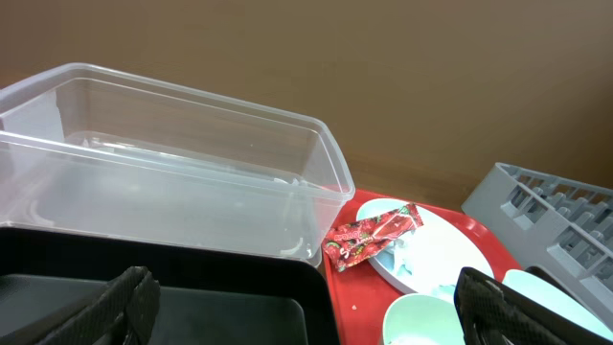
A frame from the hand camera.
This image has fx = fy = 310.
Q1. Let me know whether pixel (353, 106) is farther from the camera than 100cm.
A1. no

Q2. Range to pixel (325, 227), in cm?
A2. Close to 31.2cm.

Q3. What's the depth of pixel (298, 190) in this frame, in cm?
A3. It's roughly 26.8cm from the lens.

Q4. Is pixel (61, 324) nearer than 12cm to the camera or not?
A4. yes

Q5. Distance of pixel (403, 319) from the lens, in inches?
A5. I'd say 11.2in.

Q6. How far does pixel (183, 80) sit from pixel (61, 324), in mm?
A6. Around 553mm.

